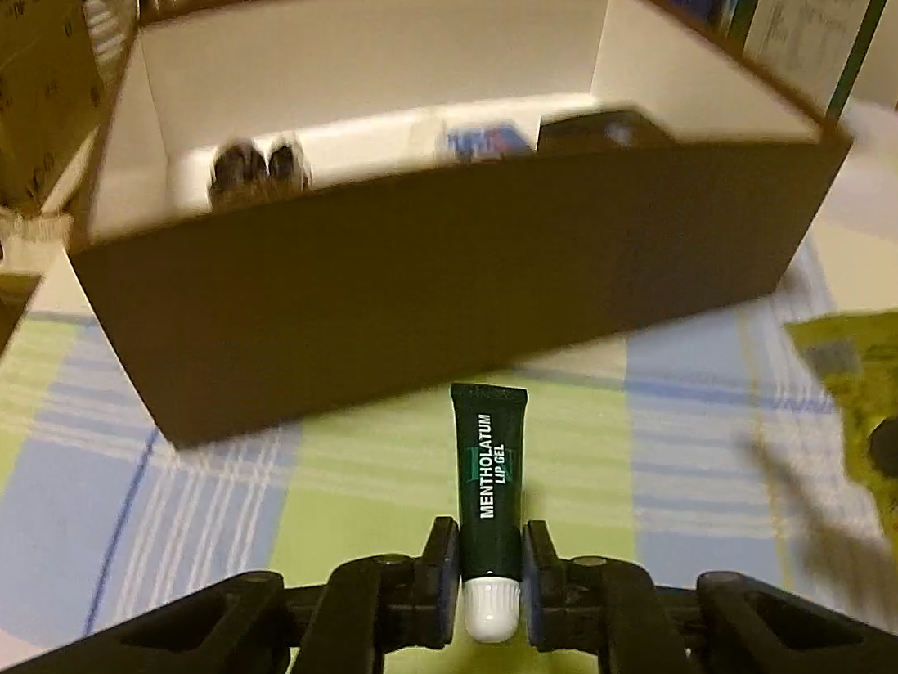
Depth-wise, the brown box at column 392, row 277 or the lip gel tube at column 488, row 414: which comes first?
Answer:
The lip gel tube is closer to the camera.
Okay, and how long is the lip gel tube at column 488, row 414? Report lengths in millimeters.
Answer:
It's 63 millimeters long.
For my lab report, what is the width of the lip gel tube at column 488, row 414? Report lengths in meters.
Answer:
Just about 0.014 meters.
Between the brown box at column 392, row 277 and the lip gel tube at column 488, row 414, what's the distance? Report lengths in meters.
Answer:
My estimate is 0.082 meters.
